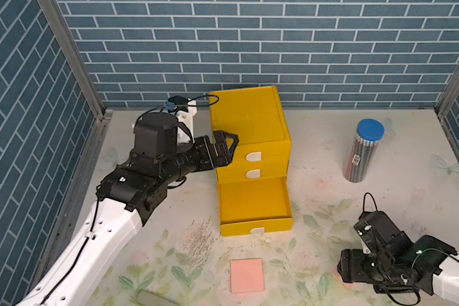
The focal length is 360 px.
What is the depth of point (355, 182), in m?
1.049
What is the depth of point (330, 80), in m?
1.180
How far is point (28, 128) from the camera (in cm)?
88.8
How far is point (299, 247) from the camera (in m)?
0.926
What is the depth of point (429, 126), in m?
1.212
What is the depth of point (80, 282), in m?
0.435
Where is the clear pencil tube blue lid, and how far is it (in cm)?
(370, 130), 91.9 cm
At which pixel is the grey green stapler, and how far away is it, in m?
(157, 303), 0.806 m
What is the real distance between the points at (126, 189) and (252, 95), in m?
0.509
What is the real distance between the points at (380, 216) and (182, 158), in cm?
37.3
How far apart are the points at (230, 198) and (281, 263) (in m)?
0.222
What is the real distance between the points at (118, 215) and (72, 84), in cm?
78.3
